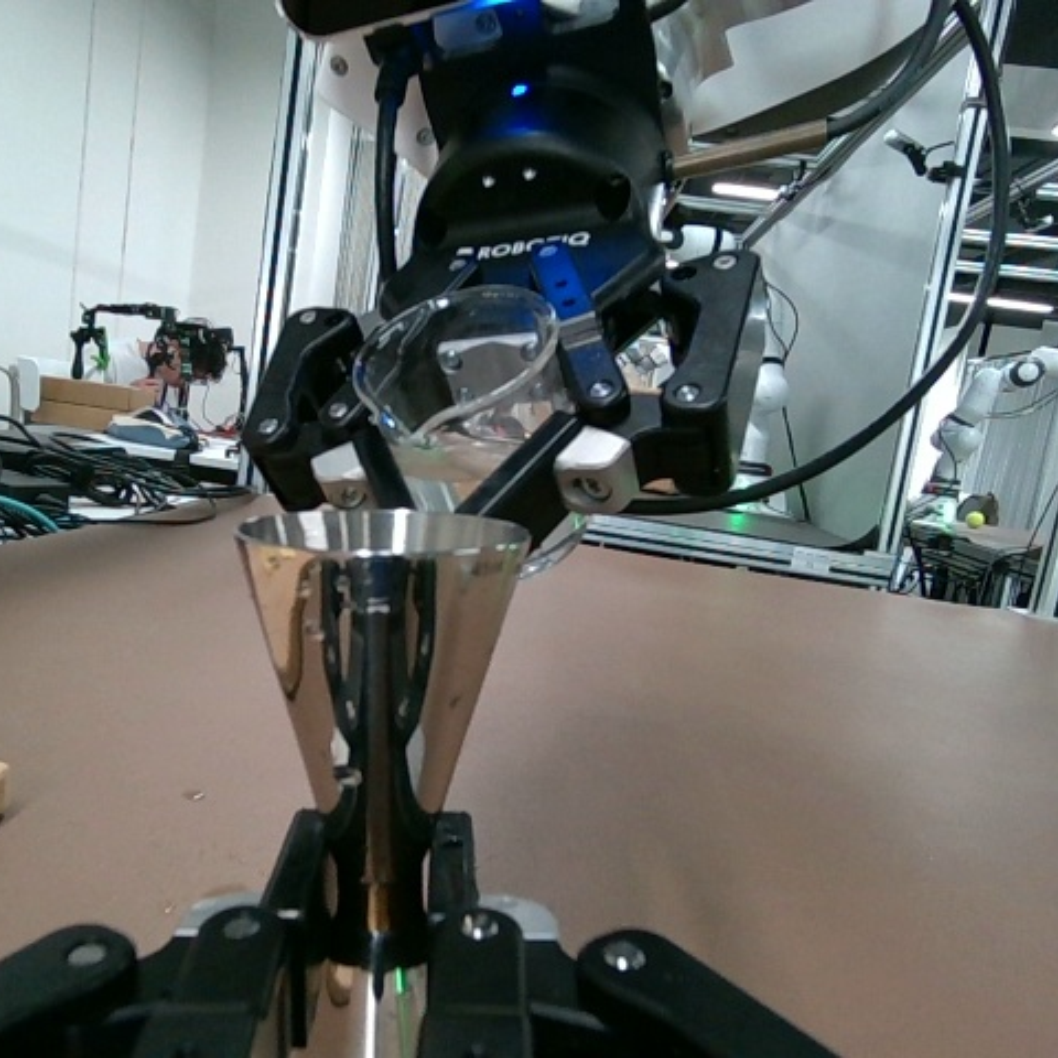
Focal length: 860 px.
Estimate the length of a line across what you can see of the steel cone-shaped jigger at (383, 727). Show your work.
Real span: about 7.3 cm
Edges: (383, 512), (383, 970)
Span in the image = 970 - 512 = 458 px
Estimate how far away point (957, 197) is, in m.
1.744
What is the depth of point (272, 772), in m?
0.383
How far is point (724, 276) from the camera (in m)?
0.229
